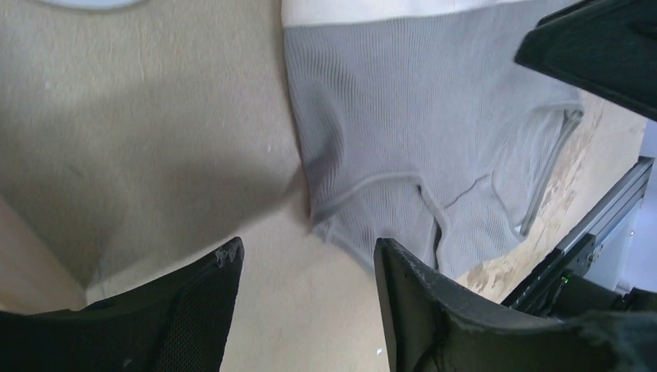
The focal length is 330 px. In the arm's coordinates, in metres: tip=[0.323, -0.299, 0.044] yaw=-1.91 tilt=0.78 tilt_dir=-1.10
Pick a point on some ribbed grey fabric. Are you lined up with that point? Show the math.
Ribbed grey fabric: pixel (434, 125)
Spot straight below the gripper: (283, 222)
Offset right in the picture ≈ 0.110 m
Offset up in the picture ≈ 0.044 m
Picture right, in the arm's axes = (cos(yaw), sin(yaw)) = (cos(-1.91), sin(-1.91)) = (-0.333, -0.943)
Picture up, in the arm's axes = (-sin(yaw), cos(yaw)) = (0.943, -0.333)
Move = offset right · picture right + offset up · picture up = 0.110 · (-0.333, -0.943) + 0.044 · (0.943, -0.333) = (0.005, -0.118) m
Goal = tip + move = (0.323, -0.299) + (0.005, -0.118) = (0.328, -0.417) m
Distance to move = √(0.005² + (-0.118)²) = 0.118 m
Lined up (within 0.02 m)? 0.118 ≥ 0.02, so no
